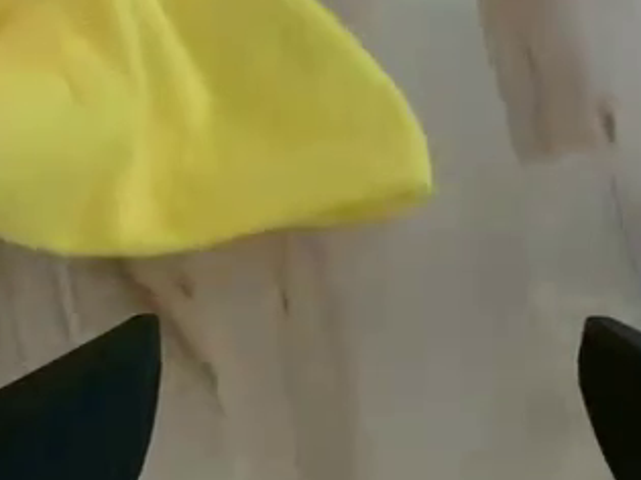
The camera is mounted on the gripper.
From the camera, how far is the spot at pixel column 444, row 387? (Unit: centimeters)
27.1
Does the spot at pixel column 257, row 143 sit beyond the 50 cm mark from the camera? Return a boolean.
false
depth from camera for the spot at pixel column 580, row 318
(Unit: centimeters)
27.6
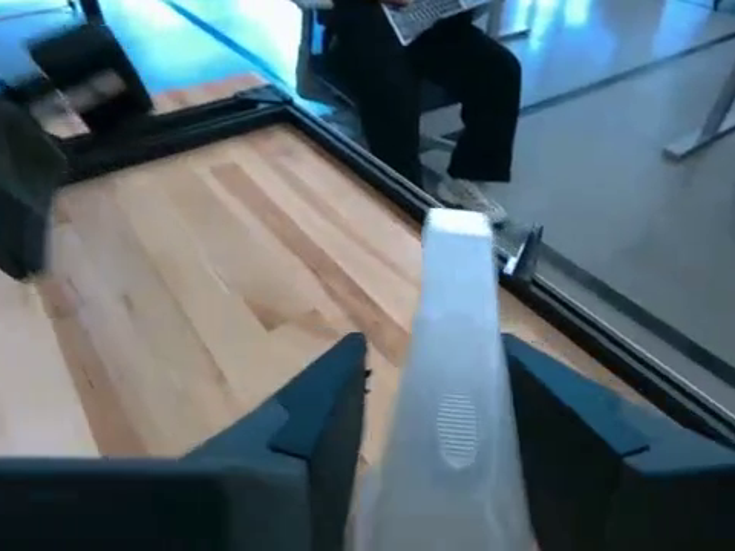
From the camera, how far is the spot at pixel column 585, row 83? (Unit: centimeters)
270.2
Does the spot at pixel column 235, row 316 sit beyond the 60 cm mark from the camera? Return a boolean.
false
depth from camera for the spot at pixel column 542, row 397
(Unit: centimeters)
7.8
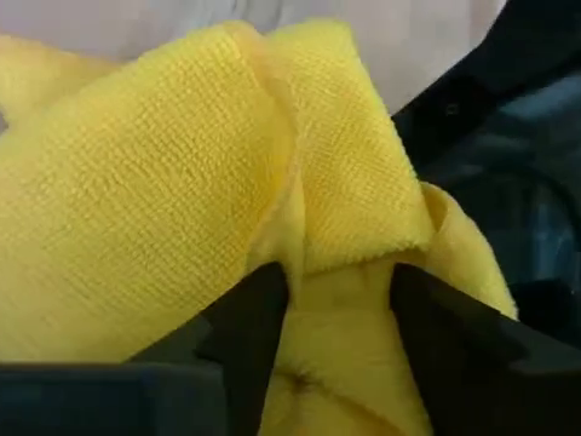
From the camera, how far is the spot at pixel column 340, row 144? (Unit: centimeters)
9.6
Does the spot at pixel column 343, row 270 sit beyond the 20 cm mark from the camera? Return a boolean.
false
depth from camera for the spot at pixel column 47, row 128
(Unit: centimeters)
9.2
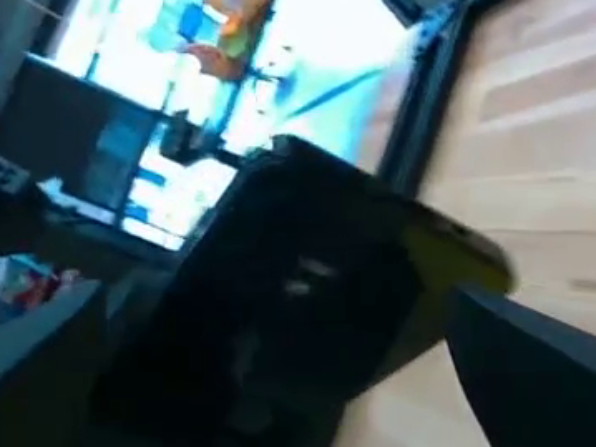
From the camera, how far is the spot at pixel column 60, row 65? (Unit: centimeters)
369.1
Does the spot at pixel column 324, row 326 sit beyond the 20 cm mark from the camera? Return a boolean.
false
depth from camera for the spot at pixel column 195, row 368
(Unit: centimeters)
14.9
